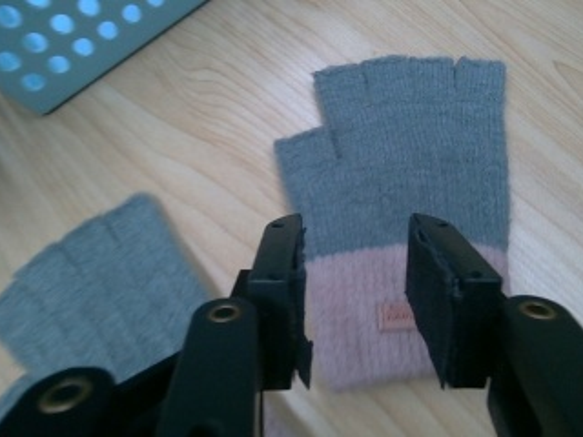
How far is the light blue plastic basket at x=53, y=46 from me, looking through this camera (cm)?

I'd say 20 centimetres.

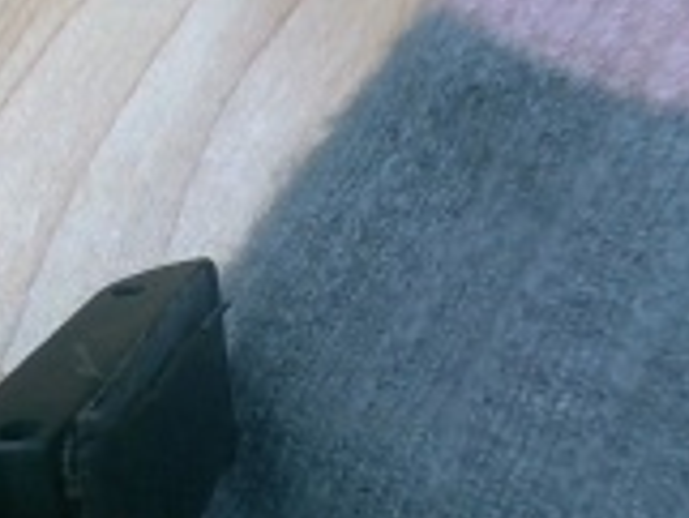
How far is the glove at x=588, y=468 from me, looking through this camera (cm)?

I'd say 9 centimetres.

